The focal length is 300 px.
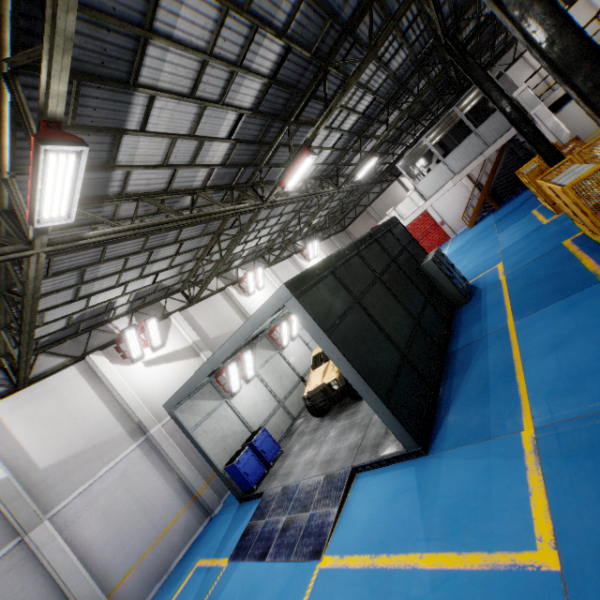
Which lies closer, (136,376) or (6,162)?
(6,162)

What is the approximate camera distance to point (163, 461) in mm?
11711

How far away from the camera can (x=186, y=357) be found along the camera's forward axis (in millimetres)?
14578

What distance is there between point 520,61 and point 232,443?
3267 cm

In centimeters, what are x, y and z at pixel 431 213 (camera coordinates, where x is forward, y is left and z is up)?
(2944, -1292, 851)

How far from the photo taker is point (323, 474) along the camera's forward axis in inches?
311

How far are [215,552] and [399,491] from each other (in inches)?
267

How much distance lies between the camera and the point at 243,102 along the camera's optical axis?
319 inches

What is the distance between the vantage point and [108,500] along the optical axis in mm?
10164

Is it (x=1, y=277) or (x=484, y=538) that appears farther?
(x=1, y=277)

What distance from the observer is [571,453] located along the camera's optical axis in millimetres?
4078

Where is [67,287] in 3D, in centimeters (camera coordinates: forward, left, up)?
(941, 728, 40)

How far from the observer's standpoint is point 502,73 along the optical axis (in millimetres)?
23547

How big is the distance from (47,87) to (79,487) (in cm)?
1151

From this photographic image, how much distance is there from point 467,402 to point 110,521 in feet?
38.2

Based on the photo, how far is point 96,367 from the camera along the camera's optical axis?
11883 millimetres

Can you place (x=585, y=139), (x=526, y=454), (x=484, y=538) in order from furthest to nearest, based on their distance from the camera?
(x=585, y=139) > (x=526, y=454) > (x=484, y=538)

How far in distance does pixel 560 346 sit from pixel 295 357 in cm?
1166

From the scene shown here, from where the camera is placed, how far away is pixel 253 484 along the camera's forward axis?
33.7 ft

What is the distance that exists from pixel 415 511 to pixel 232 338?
522 cm

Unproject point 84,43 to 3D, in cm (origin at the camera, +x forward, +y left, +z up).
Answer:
(466, 334, 398)

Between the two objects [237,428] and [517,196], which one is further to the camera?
[517,196]

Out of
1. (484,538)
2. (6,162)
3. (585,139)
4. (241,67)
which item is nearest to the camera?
(484,538)
